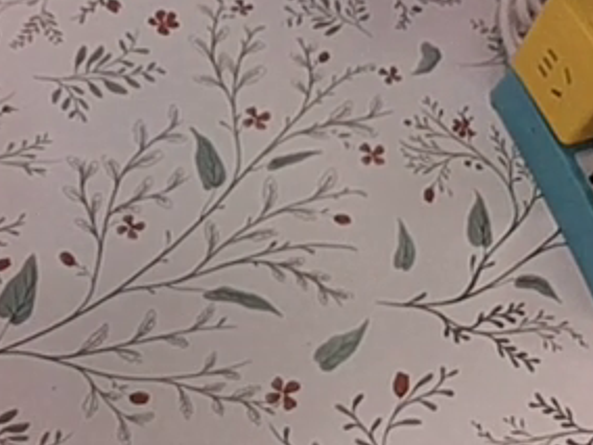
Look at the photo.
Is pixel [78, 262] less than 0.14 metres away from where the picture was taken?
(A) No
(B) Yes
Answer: A
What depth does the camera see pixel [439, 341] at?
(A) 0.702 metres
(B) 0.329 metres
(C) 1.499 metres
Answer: B
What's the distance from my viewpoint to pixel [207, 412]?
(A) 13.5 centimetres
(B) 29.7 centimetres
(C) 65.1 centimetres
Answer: B
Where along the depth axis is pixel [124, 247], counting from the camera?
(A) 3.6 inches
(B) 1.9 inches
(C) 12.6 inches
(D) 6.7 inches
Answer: C
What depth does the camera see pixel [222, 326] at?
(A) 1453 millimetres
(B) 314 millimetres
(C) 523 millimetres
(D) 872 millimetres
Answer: B
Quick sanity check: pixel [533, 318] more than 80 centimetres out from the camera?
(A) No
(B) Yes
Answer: A
